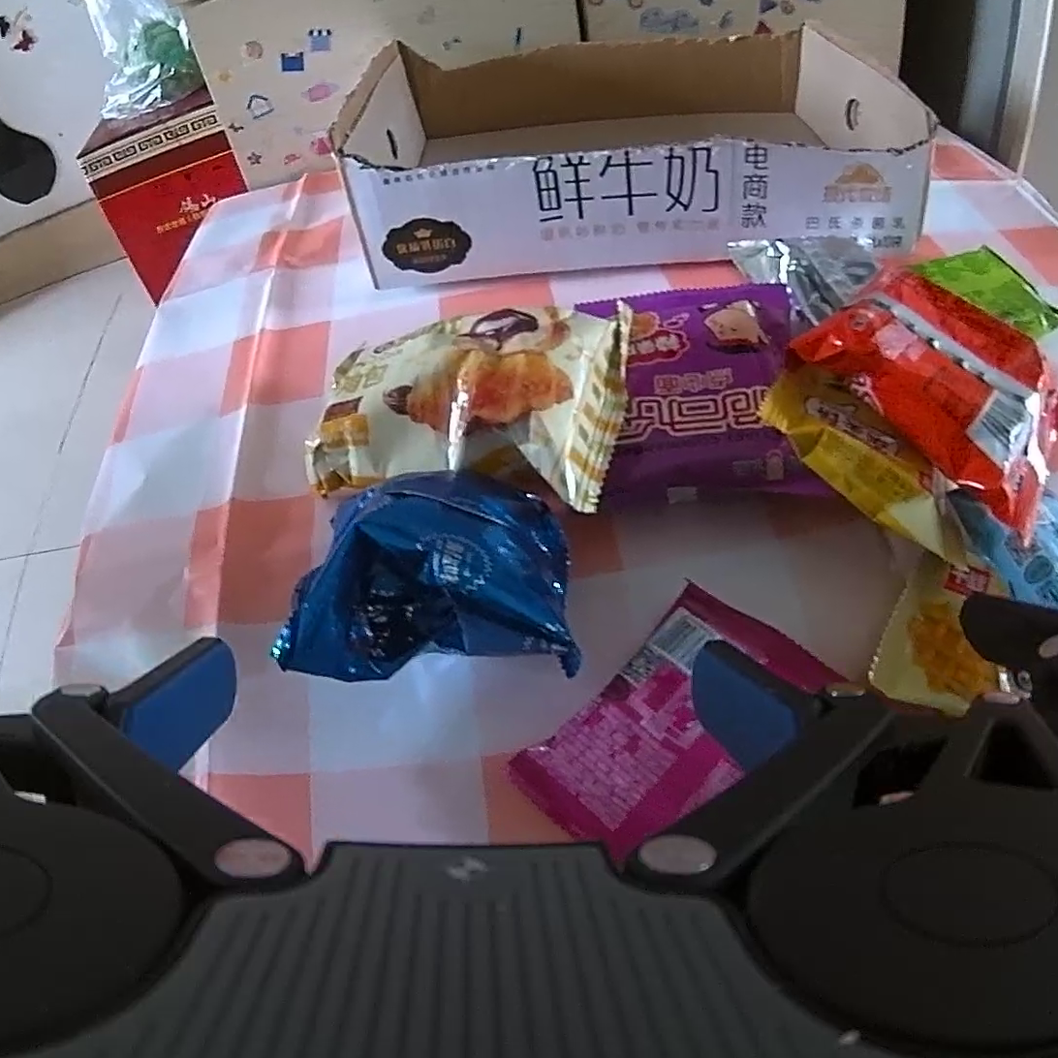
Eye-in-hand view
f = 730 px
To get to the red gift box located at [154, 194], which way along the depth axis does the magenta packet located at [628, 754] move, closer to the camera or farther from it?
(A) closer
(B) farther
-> B
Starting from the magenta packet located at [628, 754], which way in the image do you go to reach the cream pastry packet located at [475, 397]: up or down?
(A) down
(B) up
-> B
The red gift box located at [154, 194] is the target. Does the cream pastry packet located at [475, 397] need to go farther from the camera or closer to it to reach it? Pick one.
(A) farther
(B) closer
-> A
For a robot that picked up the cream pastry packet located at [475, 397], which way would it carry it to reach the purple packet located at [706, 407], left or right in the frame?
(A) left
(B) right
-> B
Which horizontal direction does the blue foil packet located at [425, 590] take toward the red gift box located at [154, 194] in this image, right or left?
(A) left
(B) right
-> A
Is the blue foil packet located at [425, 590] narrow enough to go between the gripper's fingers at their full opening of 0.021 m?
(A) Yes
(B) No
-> B
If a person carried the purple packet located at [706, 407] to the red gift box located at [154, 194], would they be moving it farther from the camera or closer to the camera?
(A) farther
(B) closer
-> A
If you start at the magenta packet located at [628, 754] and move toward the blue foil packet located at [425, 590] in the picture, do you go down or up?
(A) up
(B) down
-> A
